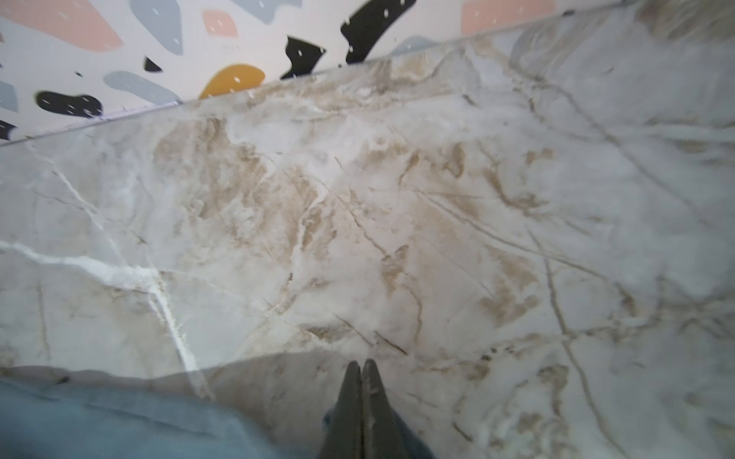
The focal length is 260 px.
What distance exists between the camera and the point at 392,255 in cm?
12.6

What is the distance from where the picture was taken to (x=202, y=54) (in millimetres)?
175

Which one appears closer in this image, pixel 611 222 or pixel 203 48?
pixel 611 222

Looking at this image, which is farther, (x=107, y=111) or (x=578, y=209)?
(x=107, y=111)

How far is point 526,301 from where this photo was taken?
0.110 m

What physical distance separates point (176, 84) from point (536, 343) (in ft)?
0.894

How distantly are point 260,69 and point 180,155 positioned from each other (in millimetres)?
80

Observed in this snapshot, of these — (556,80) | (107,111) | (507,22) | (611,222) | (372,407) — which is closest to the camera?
(372,407)

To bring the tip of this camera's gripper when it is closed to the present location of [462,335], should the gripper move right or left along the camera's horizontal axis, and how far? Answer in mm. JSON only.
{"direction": "right", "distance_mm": 44}

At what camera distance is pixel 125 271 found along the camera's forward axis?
6.10 inches

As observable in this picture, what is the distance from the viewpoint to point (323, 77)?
0.530 ft

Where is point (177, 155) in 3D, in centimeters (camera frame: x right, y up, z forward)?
(-12.1, 4.4, 16.9)

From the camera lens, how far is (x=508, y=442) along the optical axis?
0.327ft

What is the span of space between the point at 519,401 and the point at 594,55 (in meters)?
0.159

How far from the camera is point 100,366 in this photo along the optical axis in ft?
0.467

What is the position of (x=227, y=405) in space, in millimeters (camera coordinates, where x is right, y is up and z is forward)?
(-65, -80, 124)

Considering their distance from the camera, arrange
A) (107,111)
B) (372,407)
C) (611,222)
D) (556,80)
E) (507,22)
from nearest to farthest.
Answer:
(372,407), (611,222), (556,80), (507,22), (107,111)

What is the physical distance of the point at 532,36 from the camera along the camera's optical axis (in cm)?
14.0

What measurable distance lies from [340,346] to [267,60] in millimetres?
182

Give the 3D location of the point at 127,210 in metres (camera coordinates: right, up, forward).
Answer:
(-0.151, 0.010, 0.166)

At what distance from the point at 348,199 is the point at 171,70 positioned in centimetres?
16.4

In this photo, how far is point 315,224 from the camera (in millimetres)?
138

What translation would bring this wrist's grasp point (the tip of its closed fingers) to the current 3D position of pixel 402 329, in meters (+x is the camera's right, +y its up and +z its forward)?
(0.019, 0.007, 0.023)

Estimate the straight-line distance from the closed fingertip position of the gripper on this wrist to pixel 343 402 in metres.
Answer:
0.022

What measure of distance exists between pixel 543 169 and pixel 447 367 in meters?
0.096

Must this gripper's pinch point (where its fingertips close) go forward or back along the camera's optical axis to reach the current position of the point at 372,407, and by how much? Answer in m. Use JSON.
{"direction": "back", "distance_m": 0.023}

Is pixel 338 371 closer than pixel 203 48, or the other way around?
pixel 338 371
